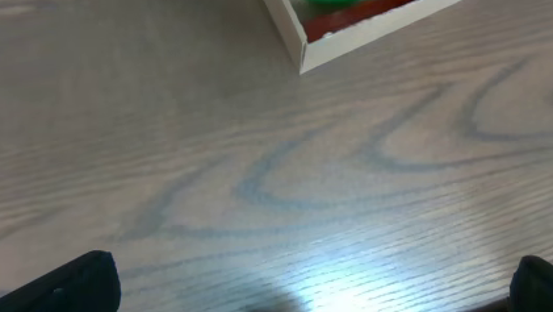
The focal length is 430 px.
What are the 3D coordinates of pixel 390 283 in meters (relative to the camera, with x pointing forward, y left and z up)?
(0.377, -0.101, -0.112)

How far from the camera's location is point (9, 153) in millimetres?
393

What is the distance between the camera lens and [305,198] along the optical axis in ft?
1.257

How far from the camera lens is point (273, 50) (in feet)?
1.276

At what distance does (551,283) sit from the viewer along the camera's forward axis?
0.257ft

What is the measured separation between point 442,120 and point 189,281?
0.266m

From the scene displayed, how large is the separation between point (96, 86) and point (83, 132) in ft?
0.140

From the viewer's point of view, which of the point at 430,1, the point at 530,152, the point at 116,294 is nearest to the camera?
the point at 116,294

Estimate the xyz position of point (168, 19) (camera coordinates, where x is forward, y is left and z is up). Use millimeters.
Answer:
(394, 99, 126)

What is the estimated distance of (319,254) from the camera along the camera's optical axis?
380mm

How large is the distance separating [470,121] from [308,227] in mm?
179

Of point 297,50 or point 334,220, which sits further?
point 334,220

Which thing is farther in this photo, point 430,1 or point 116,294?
point 430,1

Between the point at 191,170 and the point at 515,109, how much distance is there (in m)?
0.304

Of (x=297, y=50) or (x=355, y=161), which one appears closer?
(x=297, y=50)

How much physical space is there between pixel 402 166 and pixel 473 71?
11.3 centimetres

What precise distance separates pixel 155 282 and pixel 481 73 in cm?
34.9

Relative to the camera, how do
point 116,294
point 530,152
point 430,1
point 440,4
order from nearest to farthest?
point 116,294
point 430,1
point 440,4
point 530,152

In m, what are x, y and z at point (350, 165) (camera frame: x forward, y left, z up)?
(0.383, -0.067, -0.008)

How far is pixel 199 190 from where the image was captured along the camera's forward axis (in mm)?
386

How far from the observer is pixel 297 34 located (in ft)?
1.008

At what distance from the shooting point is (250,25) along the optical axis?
0.391 m

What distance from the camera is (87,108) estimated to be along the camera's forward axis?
393 mm
